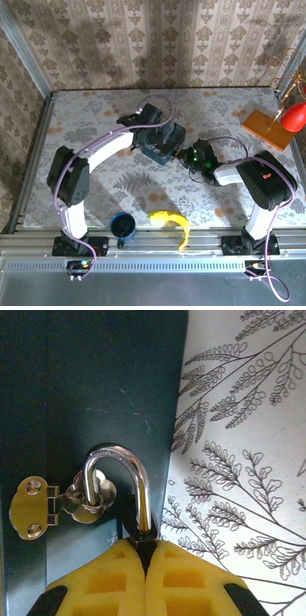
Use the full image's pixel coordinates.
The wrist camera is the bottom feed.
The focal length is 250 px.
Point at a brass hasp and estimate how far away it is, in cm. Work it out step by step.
Pixel: (41, 507)
Endpoints: (9, 514), (112, 484)
Apparent size = √((112 - 9)² + (514 - 484)²) = 107 px
Actual size ≈ 3.8 cm
Distance from the camera = focal length × actual size / apparent size = 250 × 3.8 / 107 = 8.9 cm
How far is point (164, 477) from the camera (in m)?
0.123
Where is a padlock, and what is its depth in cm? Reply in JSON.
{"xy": [143, 495], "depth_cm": 8.4}
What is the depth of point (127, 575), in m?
0.070
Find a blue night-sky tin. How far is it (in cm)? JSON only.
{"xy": [76, 386], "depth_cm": 7.8}
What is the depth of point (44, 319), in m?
0.068
